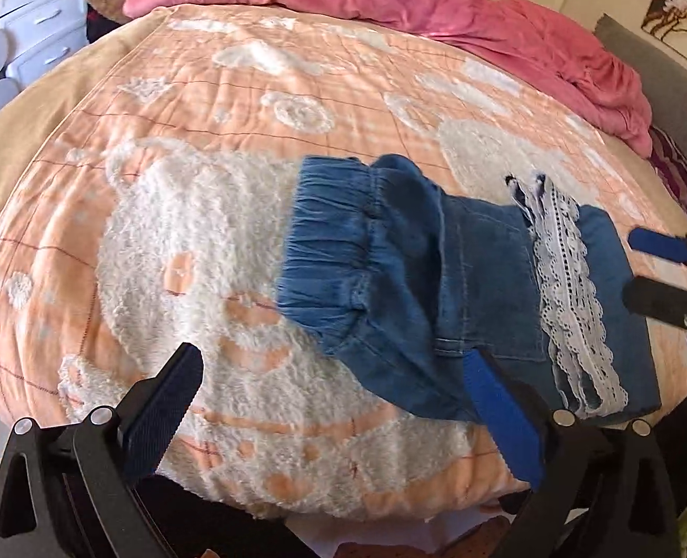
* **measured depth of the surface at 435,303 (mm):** 141
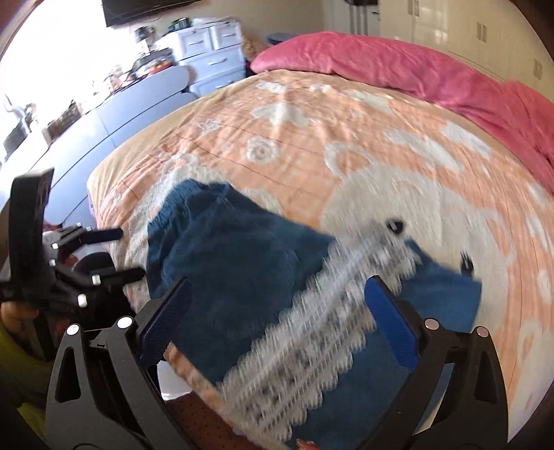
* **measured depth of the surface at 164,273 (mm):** 178
